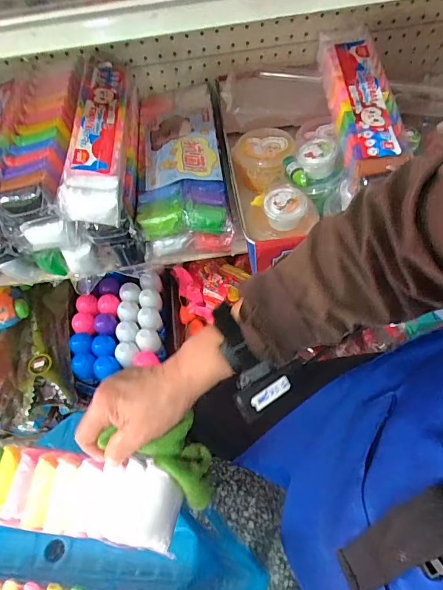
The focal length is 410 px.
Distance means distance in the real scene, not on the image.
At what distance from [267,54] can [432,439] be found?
0.72 meters

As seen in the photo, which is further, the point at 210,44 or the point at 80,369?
the point at 80,369

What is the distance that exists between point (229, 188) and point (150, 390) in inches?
13.98

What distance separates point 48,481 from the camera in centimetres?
39.2

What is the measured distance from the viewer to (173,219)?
1.825 ft

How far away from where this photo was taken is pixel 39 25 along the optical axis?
1.342 ft

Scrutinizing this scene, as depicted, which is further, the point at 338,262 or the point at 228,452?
the point at 228,452

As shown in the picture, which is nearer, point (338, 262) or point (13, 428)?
point (338, 262)

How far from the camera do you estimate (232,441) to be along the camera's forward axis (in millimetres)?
630

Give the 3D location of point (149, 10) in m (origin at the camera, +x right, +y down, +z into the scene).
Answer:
(-0.070, -0.274, 0.398)

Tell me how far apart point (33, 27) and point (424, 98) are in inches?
22.17

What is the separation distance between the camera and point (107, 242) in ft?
1.85

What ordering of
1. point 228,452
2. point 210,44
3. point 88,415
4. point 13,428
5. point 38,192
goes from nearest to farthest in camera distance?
point 88,415 < point 38,192 < point 228,452 < point 210,44 < point 13,428

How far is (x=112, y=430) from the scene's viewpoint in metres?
0.36

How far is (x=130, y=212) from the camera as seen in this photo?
0.55 metres

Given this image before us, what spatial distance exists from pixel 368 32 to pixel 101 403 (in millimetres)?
717

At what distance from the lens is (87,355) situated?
0.91 meters

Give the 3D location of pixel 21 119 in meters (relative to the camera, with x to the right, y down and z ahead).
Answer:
(-0.289, -0.253, 0.594)

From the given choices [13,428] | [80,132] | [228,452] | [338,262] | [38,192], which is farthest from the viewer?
[13,428]

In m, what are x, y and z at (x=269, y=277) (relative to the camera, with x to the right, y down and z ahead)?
(0.042, -0.015, 0.362)

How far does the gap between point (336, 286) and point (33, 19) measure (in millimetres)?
389

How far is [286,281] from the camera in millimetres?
356

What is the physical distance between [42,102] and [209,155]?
26.8 cm
